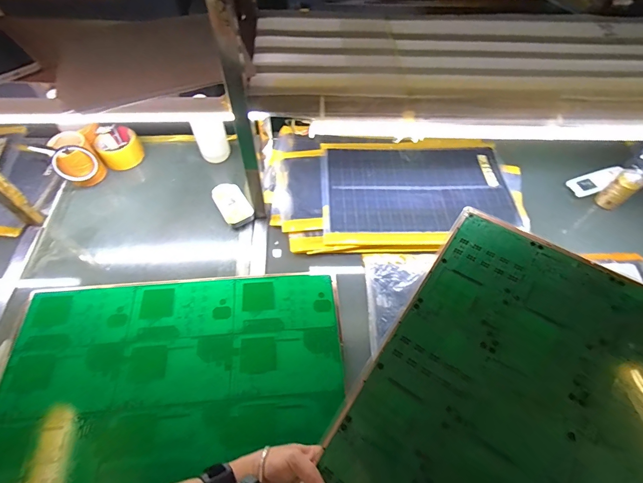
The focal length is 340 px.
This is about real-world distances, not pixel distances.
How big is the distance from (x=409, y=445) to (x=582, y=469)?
0.651 ft

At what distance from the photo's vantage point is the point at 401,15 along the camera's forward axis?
27.27 inches

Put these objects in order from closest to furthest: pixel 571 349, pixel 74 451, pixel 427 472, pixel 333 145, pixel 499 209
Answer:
pixel 427 472, pixel 571 349, pixel 74 451, pixel 499 209, pixel 333 145

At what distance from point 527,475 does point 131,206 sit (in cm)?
86.8

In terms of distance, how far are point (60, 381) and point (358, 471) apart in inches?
20.24

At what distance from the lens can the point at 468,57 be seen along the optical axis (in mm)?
647

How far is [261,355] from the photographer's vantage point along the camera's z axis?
25.00 inches

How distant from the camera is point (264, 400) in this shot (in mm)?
603

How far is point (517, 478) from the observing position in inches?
16.23

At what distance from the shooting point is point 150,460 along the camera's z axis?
1.789ft

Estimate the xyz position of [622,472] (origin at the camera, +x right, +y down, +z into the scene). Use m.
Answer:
(0.350, 0.269, 0.401)

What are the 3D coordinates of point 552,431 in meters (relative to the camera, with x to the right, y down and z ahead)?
(0.288, 0.238, 0.431)

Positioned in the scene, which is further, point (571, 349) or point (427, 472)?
point (571, 349)

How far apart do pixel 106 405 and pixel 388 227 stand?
0.630 metres

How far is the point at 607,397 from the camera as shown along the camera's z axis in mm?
447

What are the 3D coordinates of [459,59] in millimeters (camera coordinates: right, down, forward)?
(258, -339, 644)

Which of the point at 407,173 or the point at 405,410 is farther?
the point at 407,173

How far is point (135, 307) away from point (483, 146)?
3.016 feet

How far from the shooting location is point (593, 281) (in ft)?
1.719

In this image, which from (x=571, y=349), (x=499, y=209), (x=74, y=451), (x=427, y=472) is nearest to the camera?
(x=427, y=472)

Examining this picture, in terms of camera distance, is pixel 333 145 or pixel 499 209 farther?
pixel 333 145

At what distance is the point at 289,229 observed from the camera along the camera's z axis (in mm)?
773

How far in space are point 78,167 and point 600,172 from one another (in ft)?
4.105
